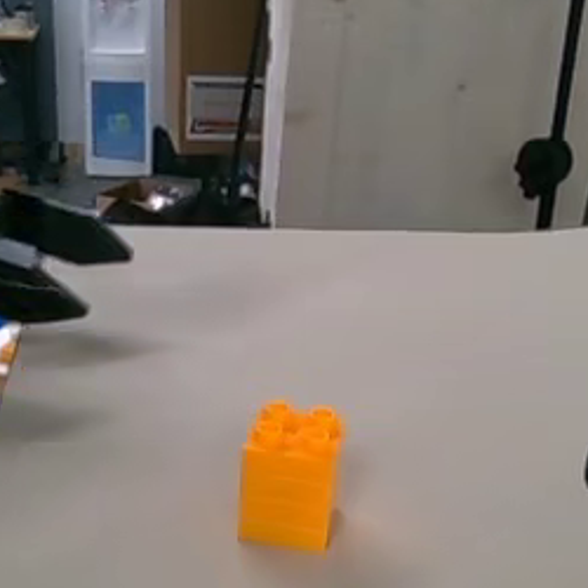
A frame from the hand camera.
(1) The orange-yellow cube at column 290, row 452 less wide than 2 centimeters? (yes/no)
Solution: no
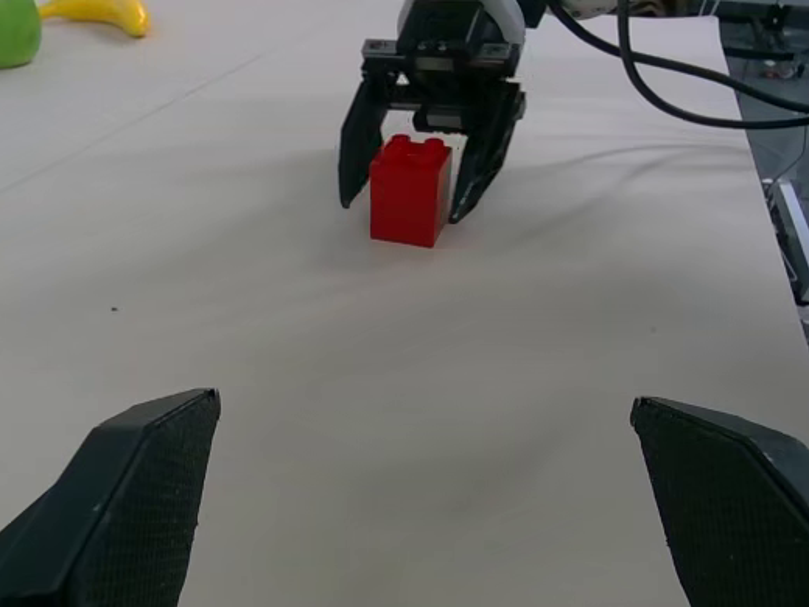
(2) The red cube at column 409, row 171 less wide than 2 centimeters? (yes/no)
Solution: no
